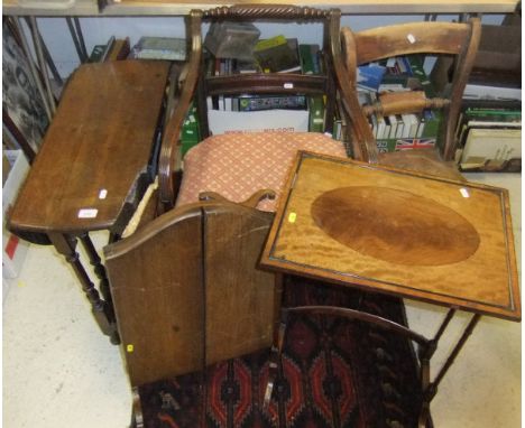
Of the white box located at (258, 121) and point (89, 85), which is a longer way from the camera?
The white box located at (258, 121).
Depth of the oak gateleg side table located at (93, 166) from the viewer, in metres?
About 2.22 m.
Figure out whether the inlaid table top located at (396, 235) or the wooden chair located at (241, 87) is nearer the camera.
The inlaid table top.
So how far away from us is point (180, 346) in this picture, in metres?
About 2.30 m.
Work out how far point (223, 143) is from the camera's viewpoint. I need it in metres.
About 2.44 m.
